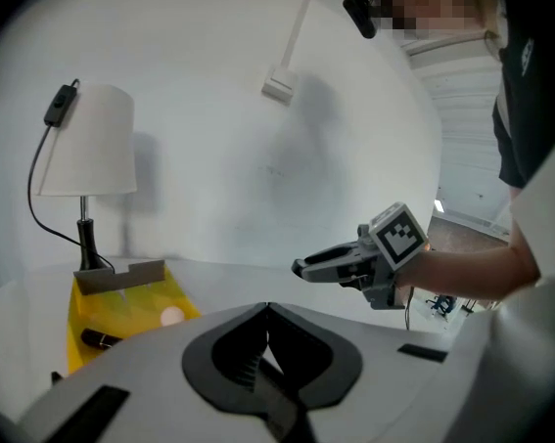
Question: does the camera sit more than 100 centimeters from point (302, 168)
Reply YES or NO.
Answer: NO

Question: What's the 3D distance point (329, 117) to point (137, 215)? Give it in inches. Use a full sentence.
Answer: The distance of point (329, 117) from point (137, 215) is about 27 inches.

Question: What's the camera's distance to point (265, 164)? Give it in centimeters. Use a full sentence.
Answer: The estimated depth of point (265, 164) from the camera is 43 centimeters.

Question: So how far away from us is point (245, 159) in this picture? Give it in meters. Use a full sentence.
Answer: Relative to the camera, point (245, 159) sits at a depth of 0.40 meters.

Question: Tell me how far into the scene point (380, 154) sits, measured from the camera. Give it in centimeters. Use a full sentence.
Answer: The camera is separated from point (380, 154) by 63 centimeters.

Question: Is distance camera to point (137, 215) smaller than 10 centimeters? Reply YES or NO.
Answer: NO

